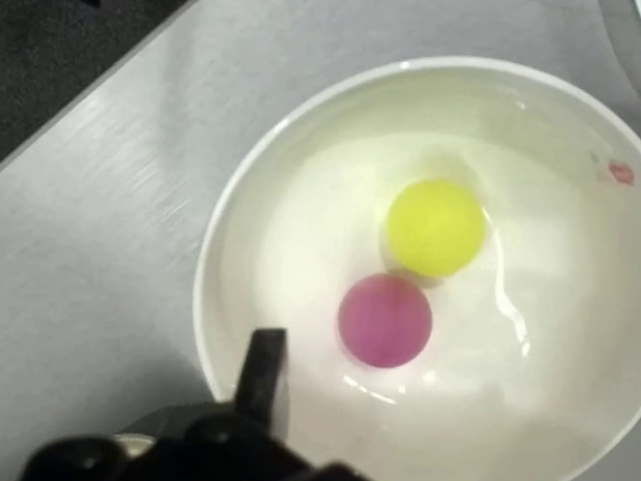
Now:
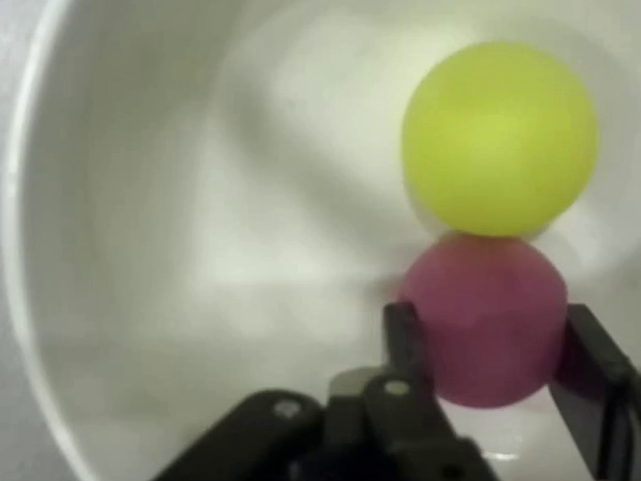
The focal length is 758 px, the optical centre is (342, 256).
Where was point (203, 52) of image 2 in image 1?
[304, 151]
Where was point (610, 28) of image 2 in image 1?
[496, 199]
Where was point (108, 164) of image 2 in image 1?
[252, 192]
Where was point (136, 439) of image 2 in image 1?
[217, 326]
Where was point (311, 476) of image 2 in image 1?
on the gripper
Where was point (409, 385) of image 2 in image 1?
on the gripper
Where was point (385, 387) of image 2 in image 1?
on the gripper
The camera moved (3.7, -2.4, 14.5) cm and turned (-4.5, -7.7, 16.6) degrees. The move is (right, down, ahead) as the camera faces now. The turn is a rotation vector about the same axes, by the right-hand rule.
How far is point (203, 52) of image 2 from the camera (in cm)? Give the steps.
In image 1: (304, 151)
Lens distortion: small
Corrected for the turn = (304, 151) rotated by (4.5, 7.7, -16.6) degrees = (367, 91)
Parallax in x = 367 - 203 = 164 px
Pixels from centre = 367 - 342 = 25 px
Depth = (focal length * move right - pixels from centre * move ahead) / parallax = (758 * 3.7 - 25 * 14.5) / 164 = (2804.6 - 362.5) / 164 = 2442.1 / 164 = 14.9 cm
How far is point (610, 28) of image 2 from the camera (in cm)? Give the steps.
In image 1: (496, 199)
Lens distortion: small
Corrected for the turn = (496, 199) rotated by (4.5, 7.7, -16.6) degrees = (574, 77)
Parallax in y = 77 - 28 = 49 px
Pixels from centre = 77 - 256 = -179 px
Depth = (focal length * move down - pixels from centre * move ahead) / parallax = (758 * (-2.4) - (-179) * 14.5) / 49 = (-1819.2 - (-2595.5)) / 49 = 776.3 / 49 = 15.8 cm
